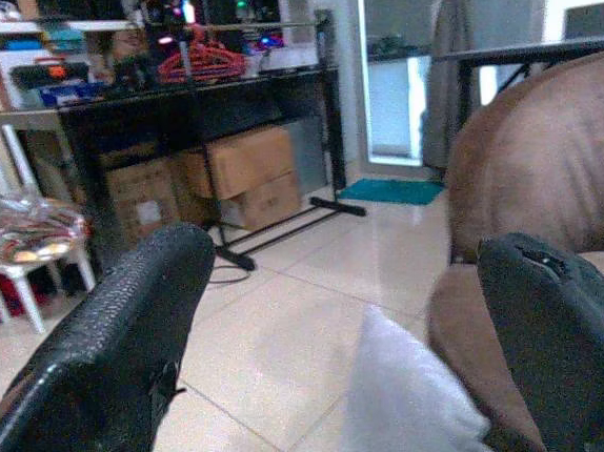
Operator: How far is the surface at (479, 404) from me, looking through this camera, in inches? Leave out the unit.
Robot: 21.0
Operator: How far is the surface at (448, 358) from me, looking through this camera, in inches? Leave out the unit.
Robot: 23.5
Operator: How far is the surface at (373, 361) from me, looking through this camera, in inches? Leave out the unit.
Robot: 23.6
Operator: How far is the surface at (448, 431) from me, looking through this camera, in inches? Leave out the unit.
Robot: 18.8
